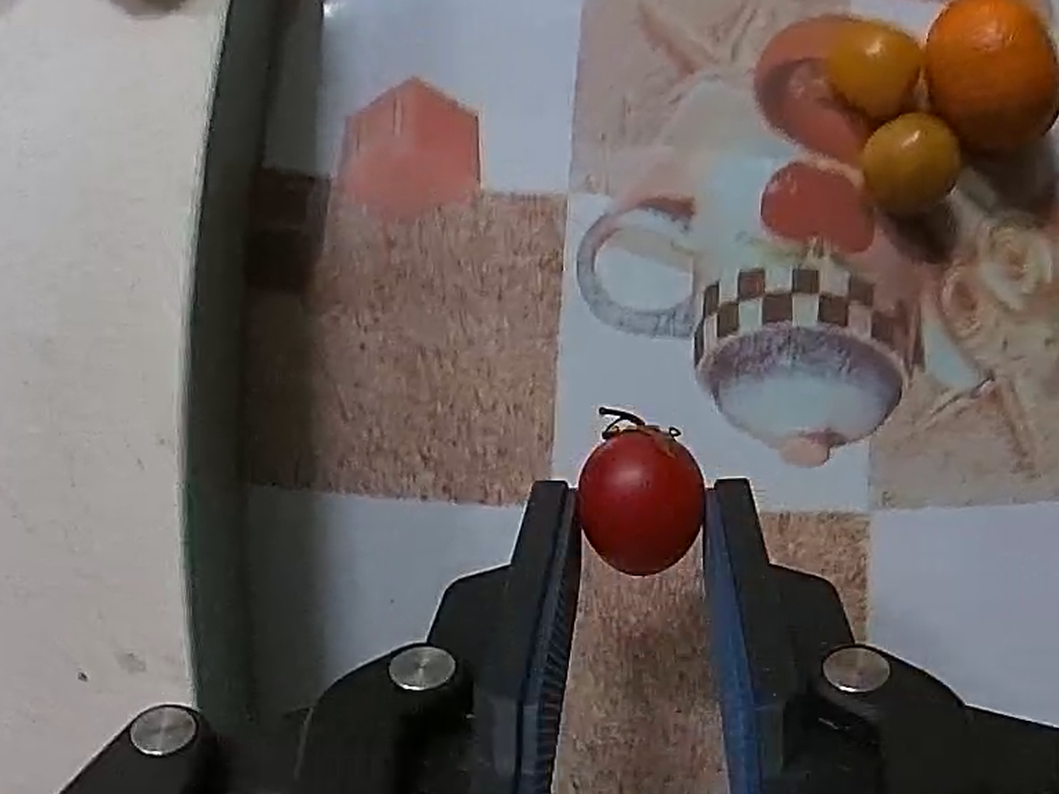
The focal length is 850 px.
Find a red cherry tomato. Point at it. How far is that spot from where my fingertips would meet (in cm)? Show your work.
Where the fingertips would meet: pixel (640, 506), depth ≈ 13.1 cm
Red cherry tomato: pixel (641, 503), depth ≈ 11.3 cm
Ahead = object depth - fingertip depth = 11.3 - 13.1 = -1.8 cm
Right of the fingertips ≈ 0.0 cm
Down from the fingertips ≈ -0.5 cm
Distance = √(ahead² + right² + down²) = √((-1.8)² + 0.0² + (-0.5)²) = 1.9 cm
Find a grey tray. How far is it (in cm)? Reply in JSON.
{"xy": [225, 199], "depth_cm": 14.2}
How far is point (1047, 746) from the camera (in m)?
0.069
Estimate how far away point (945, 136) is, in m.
0.171
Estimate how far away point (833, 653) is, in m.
0.080
